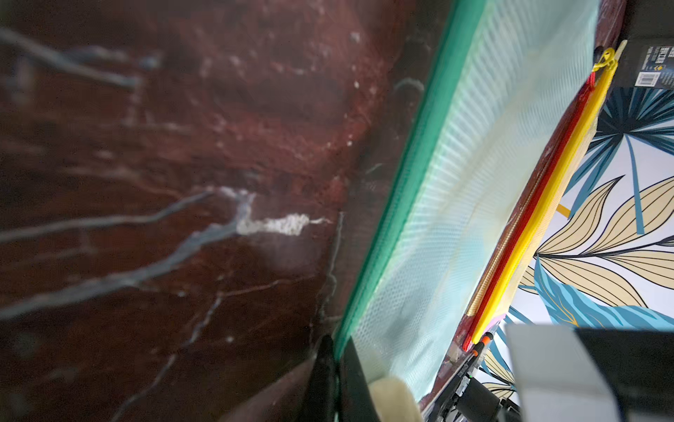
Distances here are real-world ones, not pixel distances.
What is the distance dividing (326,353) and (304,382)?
2.8cm

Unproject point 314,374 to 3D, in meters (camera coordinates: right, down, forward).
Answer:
(-0.006, 0.047, 0.072)

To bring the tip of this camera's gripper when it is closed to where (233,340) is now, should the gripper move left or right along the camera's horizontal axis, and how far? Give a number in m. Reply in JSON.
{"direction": "left", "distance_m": 0.029}

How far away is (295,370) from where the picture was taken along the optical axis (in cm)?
9.2

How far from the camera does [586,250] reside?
543mm

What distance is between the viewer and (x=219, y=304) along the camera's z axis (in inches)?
2.36

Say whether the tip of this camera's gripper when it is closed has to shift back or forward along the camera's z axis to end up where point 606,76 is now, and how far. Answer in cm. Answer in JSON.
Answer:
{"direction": "forward", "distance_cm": 17.1}

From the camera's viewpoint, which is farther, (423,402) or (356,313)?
(423,402)

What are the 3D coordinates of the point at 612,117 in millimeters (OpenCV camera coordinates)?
(596, -187, 505)

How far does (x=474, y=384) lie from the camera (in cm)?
43.6

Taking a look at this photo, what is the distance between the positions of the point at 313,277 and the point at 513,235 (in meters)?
0.31

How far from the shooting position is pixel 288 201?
0.205 ft

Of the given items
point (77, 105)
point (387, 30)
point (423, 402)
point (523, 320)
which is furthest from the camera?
point (523, 320)

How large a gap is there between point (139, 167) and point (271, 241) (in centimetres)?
3.2

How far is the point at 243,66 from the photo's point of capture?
4.5 centimetres

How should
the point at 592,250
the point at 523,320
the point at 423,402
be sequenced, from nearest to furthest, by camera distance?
the point at 423,402
the point at 592,250
the point at 523,320

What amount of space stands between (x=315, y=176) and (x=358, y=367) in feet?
0.19

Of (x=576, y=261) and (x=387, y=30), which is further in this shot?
(x=576, y=261)

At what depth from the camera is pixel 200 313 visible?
0.06 meters

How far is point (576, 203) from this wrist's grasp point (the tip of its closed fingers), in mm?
728

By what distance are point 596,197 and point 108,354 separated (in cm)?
79.5

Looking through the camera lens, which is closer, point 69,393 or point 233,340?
point 69,393

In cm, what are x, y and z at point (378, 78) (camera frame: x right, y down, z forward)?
(1.2, -3.5, 6.7)

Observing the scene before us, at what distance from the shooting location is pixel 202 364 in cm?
6.3

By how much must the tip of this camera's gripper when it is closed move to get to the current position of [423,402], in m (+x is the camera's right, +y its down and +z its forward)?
(0.120, 0.194, 0.224)

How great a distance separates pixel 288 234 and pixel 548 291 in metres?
0.79

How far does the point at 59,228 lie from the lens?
3.7 cm
